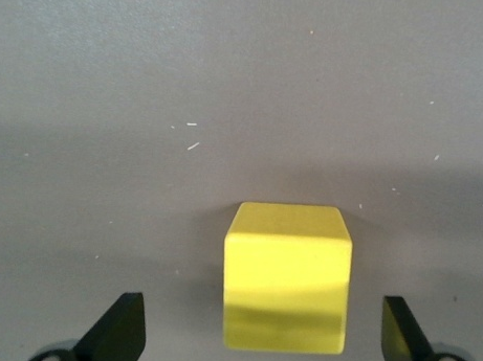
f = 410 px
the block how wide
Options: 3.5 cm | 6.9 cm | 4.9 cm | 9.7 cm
4.9 cm
